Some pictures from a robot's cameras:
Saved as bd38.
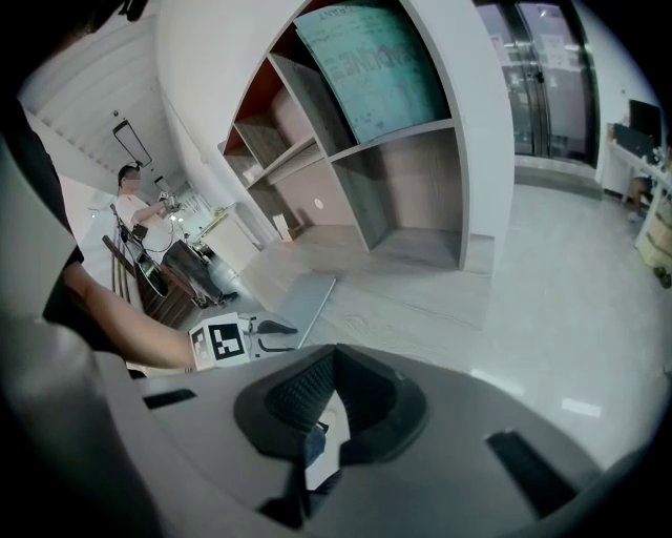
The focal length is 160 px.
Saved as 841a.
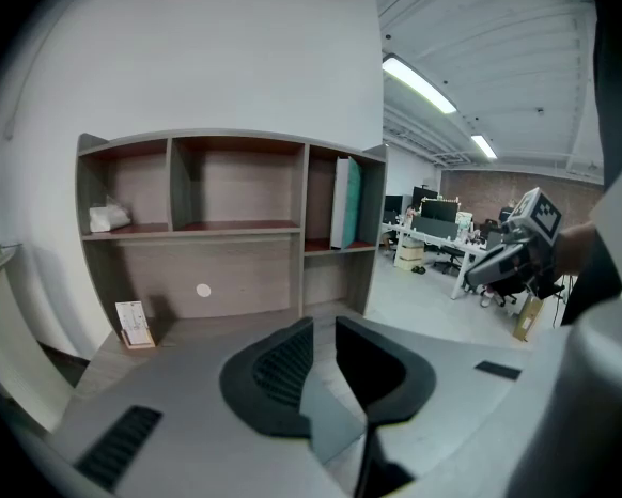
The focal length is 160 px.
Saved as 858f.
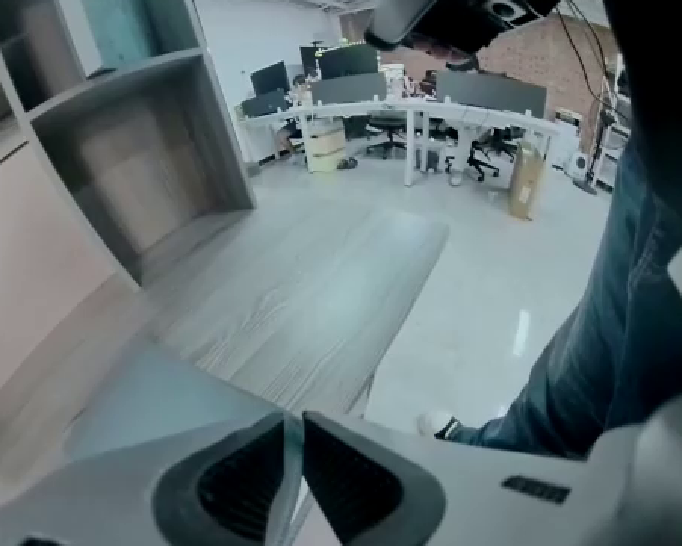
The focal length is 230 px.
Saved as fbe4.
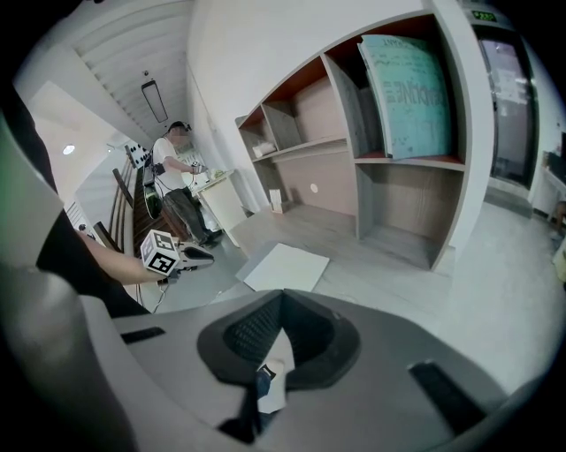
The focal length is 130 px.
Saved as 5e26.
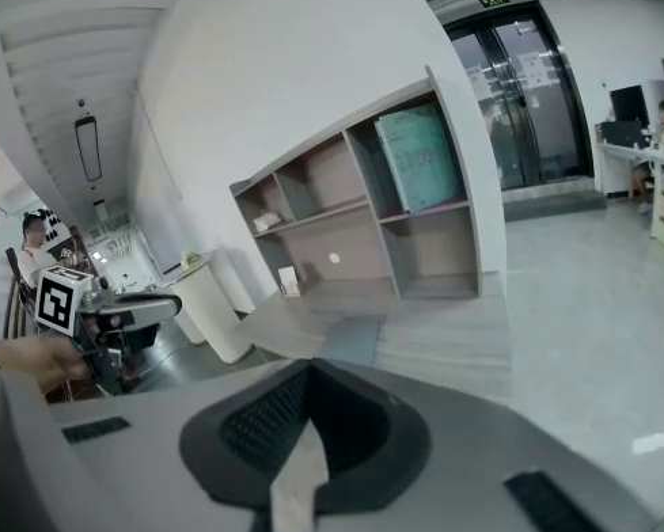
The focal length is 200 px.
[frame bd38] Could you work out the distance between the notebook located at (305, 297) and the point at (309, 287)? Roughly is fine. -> 40 millimeters
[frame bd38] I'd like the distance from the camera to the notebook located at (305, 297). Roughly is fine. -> 440 millimeters
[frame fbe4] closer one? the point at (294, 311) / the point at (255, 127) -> The point at (294, 311)
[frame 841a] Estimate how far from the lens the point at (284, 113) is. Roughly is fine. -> 392 millimeters
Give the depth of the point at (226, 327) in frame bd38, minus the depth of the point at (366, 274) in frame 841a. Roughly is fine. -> -353 millimeters
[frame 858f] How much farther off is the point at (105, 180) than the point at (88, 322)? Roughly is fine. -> 41 millimeters
